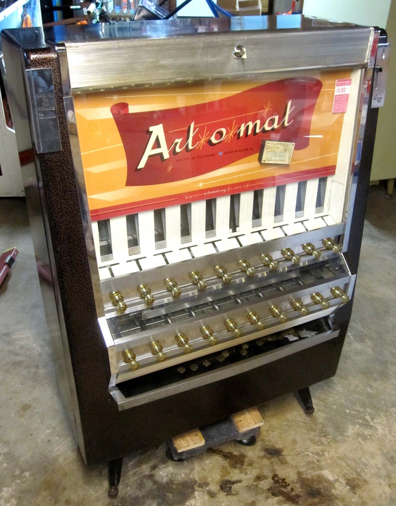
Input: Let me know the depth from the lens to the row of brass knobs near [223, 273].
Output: That's 1.91 m.
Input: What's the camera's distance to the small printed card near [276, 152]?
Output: About 1.86 m.
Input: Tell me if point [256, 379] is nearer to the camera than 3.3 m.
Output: yes
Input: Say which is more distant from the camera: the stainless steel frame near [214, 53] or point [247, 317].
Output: Point [247, 317] lies farther out.
